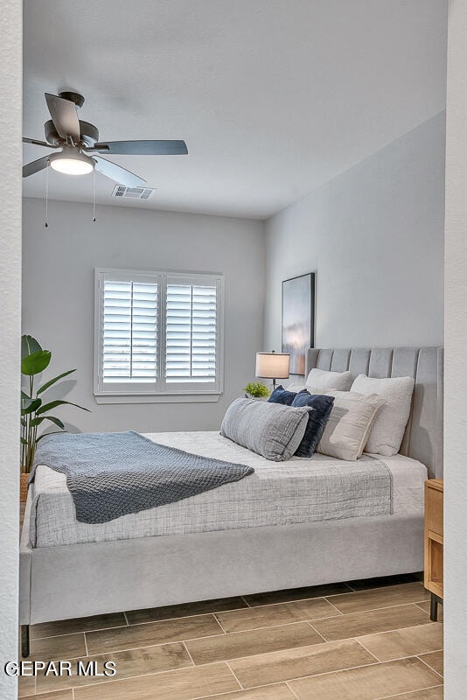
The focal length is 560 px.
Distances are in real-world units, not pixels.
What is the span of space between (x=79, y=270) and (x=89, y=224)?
49cm

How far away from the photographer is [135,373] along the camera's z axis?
5836 mm

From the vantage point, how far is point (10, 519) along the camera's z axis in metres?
0.92

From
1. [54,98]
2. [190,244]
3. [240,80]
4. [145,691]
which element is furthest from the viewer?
[190,244]

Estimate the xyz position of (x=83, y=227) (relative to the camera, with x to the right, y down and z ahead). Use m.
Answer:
(-1.55, -1.26, 5.73)

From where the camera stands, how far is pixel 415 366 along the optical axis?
137 inches

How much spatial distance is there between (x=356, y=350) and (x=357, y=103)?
5.59ft

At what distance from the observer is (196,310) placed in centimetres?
609

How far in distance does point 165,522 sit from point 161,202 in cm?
381

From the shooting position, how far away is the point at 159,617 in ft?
8.95

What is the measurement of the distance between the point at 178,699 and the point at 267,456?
4.57 feet

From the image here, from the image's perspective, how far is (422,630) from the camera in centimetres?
261

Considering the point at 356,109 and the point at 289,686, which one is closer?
the point at 289,686

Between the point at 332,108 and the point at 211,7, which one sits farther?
the point at 332,108

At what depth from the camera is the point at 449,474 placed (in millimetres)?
1300

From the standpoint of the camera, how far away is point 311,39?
2.69m

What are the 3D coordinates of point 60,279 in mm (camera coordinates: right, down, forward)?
(-1758, -717, 5660)

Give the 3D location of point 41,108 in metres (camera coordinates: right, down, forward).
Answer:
(-1.21, -1.52, 3.50)

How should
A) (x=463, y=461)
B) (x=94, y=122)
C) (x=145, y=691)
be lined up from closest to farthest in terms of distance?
(x=463, y=461) < (x=145, y=691) < (x=94, y=122)

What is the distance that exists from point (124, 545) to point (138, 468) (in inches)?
14.9

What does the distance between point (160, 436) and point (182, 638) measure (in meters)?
1.63

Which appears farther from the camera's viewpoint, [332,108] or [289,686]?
[332,108]

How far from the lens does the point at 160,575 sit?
2621 mm
